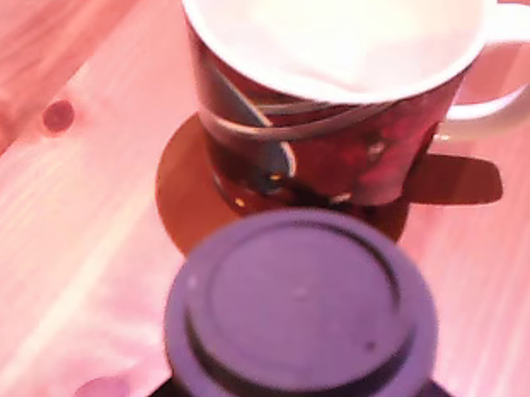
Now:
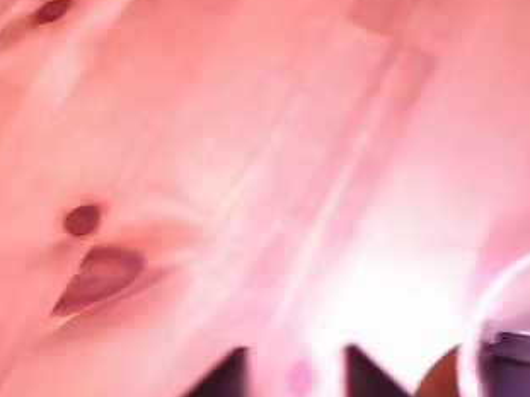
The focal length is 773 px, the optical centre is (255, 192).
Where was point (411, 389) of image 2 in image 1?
[174, 128]
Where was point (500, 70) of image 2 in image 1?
out of view
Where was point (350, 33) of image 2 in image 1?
out of view
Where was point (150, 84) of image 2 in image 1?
out of view
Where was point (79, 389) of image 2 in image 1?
out of view
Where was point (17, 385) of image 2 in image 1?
out of view
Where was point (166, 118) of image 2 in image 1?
out of view
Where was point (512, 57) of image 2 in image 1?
out of view
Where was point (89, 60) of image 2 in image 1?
out of view
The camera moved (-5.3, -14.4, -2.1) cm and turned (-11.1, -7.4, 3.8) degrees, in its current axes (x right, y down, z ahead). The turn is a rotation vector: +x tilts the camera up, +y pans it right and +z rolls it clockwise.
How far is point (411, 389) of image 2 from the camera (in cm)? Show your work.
Same point in image 1: (174, 128)
Lens distortion: small
Corrected for the turn = (174, 128) rotated by (11.1, 7.4, -3.8) degrees = (264, -24)
Disparity in y = -24 - 389 = -413 px
Pixels from centre = -24 - 192 = -216 px
Depth = (focal length * move down - pixels from centre * move ahead) / disparity = (773 * (-14.4) - (-216) * (-2.1)) / (-413) = (-11131.2 - 453.6) / (-413) = -11584.8 / (-413) = 28.1 cm
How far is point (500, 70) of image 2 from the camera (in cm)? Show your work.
Same point in image 1: out of view, so can't triangulate
Estimated depth: about 32.6 cm
